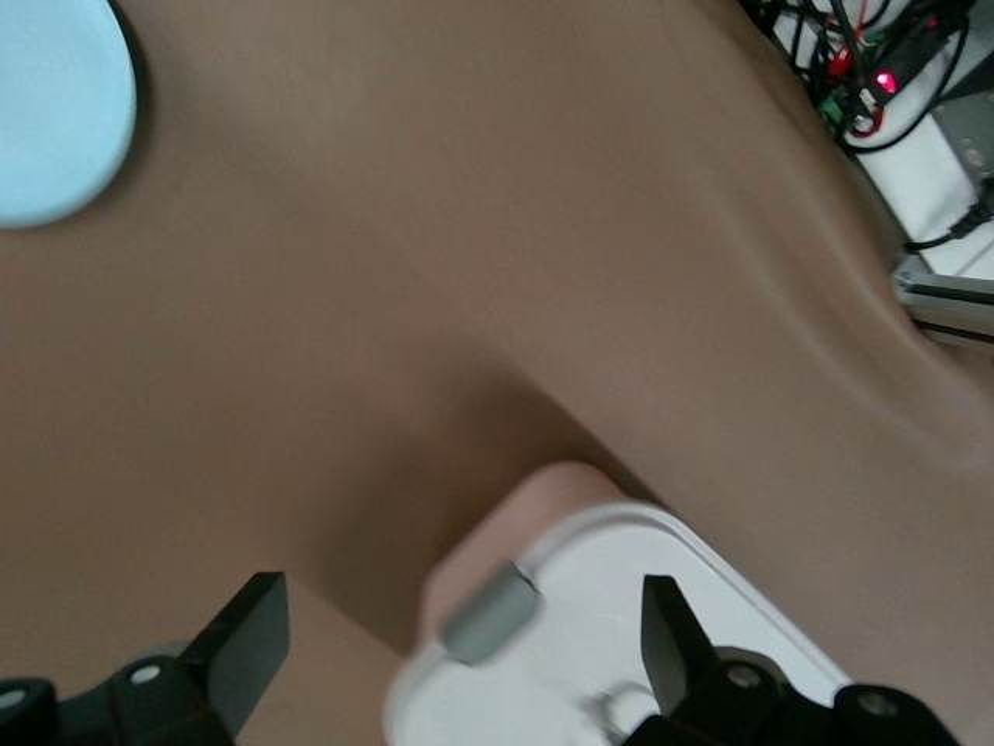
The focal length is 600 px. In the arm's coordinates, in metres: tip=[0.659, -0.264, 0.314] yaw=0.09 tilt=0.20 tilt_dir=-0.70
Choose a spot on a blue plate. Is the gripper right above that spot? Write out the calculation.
Blue plate: at (47, 108)
Spot straight below the gripper: (429, 367)
Error right in the picture ≈ -0.240 m
Error up in the picture ≈ 0.186 m
Picture right, in the arm's axes = (cos(yaw), sin(yaw)) = (cos(0.09), sin(0.09)) = (0.996, 0.090)
Picture up, in the arm's axes = (-sin(yaw), cos(yaw)) = (-0.090, 0.996)
Move = error right * picture right + error up * picture up = -0.240 * (0.996, 0.090) + 0.186 * (-0.090, 0.996) = (-0.256, 0.164) m
Goal = tip + move = (0.659, -0.264) + (-0.256, 0.164) = (0.403, -0.100) m
Distance to move = sqrt((-0.256)^2 + 0.164^2) = 0.304 m
Lined up (within 0.02 m)? 0.304 >= 0.02, so no
